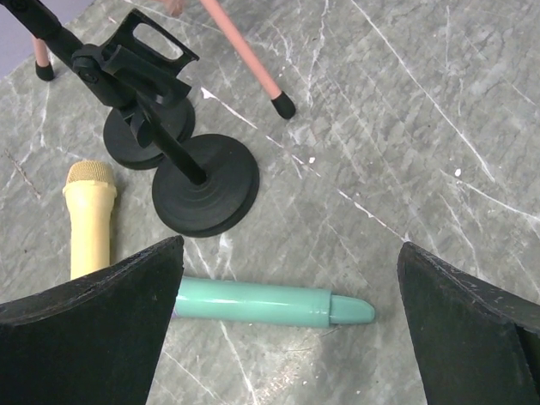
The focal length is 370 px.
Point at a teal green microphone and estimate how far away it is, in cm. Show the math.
Position in the image: (210, 299)
Edges: (273, 323), (276, 285)
Apparent span = √((276 - 273)² + (323 - 285)²) = 38 px
True span ≈ 3.1 cm
Distance = focal length × true span / apparent span = 370 × 3.1 / 38 = 30.2 cm
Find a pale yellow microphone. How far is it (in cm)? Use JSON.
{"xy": [89, 190], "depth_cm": 37.0}
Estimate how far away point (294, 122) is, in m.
0.406
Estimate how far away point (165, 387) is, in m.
0.327
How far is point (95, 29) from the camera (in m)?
0.526
